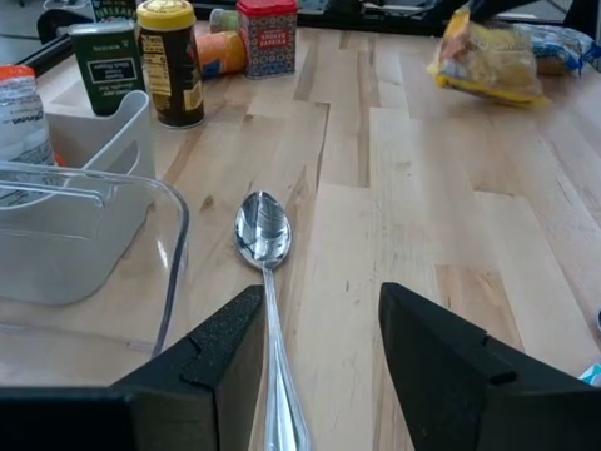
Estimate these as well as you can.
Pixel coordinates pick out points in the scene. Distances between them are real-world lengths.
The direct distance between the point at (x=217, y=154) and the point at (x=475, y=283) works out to 24.0 centimetres.
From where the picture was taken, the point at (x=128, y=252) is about 27.5 centimetres away.
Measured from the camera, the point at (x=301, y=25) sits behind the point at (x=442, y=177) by 31.2 centimetres.
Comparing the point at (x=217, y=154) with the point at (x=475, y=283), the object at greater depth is the point at (x=217, y=154).
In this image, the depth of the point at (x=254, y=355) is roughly 8.7 centimetres.
